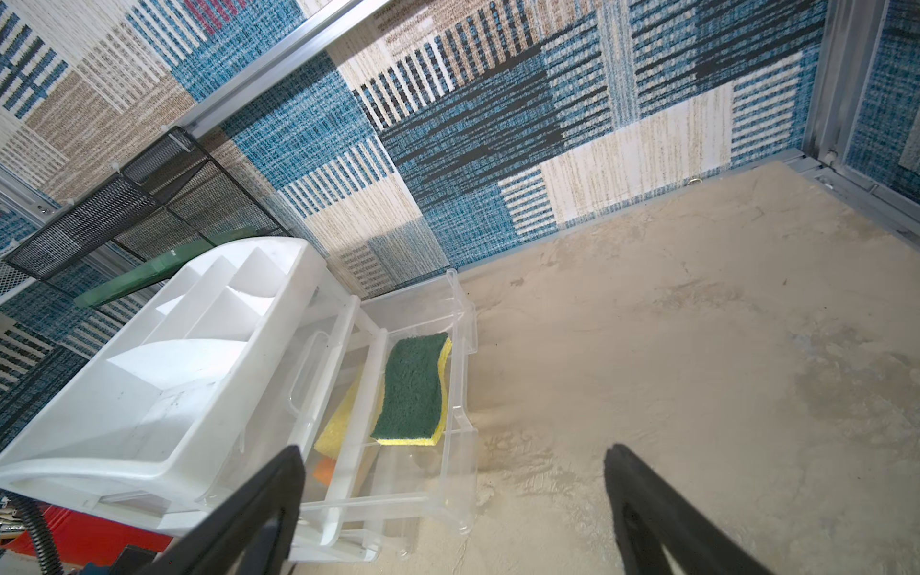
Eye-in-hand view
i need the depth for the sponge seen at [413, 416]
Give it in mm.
The depth is 312 millimeters.
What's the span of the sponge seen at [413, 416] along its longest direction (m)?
I'd say 0.110 meters.
